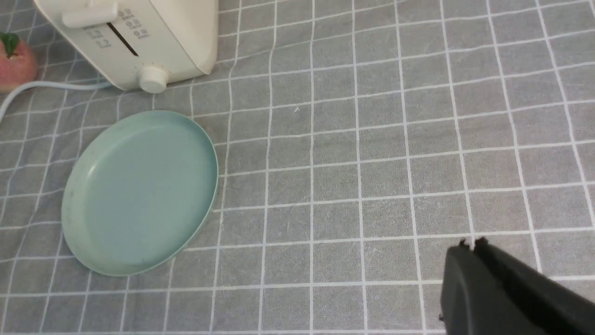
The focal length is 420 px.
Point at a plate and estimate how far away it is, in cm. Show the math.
Pixel: (139, 191)
Endpoints: (82, 263), (195, 122)
Size in pixels = √((195 − 82)² + (263 − 122)²) = 181 px
Actual size ≈ 19.2 cm
Distance from the camera = focal length × actual size ÷ size in pixels = 420 × 19.2 ÷ 181 = 44.6 cm
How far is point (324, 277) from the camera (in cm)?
39.2
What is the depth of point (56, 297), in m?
0.46
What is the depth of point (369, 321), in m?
0.37
